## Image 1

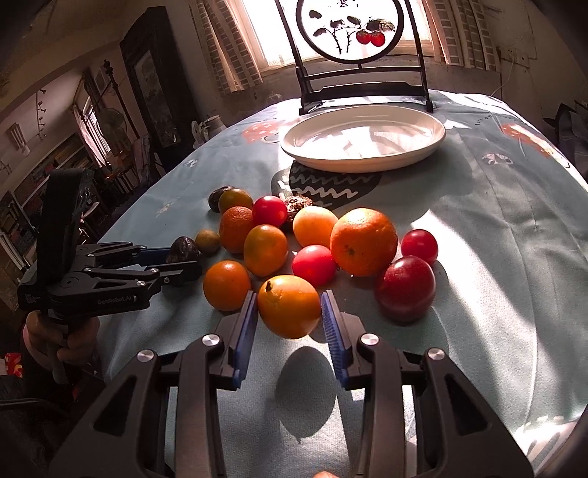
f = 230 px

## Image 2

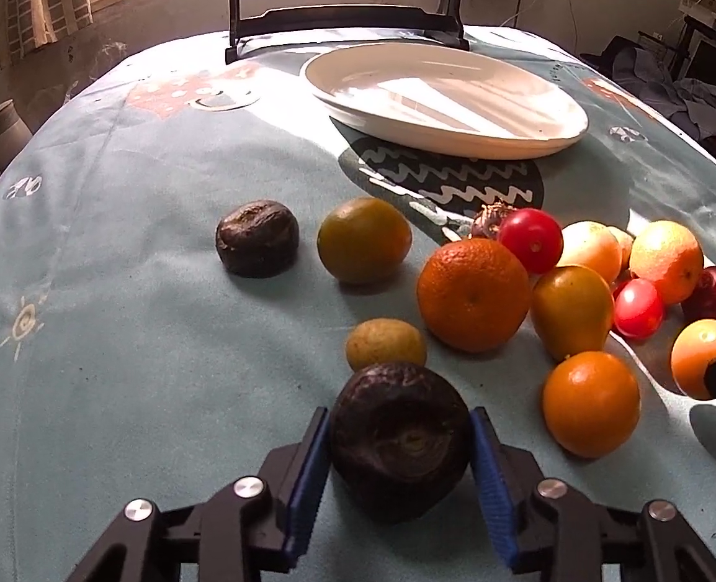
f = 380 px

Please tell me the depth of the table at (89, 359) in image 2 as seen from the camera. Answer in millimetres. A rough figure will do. Depth: 146 mm.
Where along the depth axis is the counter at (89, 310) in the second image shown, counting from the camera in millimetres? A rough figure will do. Around 165 mm.
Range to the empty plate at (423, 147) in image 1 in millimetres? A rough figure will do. Around 206 mm.
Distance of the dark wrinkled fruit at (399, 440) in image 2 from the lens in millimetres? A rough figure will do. 100 mm or so.
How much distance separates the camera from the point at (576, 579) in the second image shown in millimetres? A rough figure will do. About 42 mm from the camera.
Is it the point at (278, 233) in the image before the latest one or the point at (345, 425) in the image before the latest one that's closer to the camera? Closer: the point at (345, 425) in the image before the latest one
